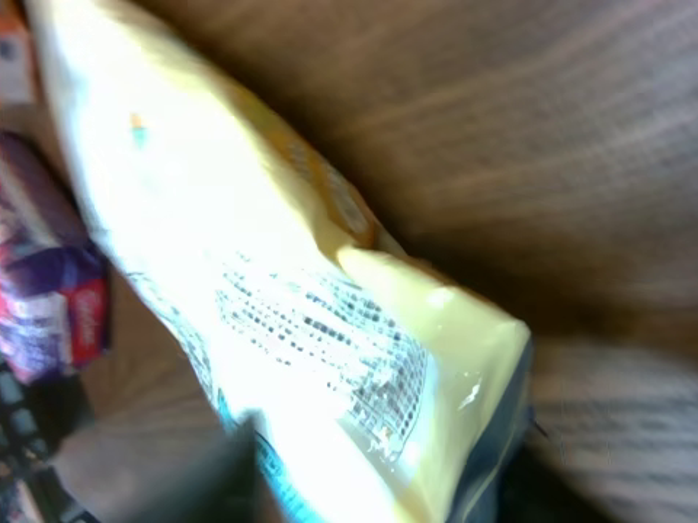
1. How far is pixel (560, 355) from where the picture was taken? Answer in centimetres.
approximately 10.9 centimetres
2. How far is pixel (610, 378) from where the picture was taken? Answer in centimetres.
approximately 10.3 centimetres
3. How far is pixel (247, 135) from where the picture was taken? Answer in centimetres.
approximately 11.1 centimetres
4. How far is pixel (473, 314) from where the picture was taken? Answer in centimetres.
approximately 7.9 centimetres
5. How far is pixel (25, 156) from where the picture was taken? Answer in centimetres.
approximately 30.6 centimetres
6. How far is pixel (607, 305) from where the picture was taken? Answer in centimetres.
approximately 9.8 centimetres
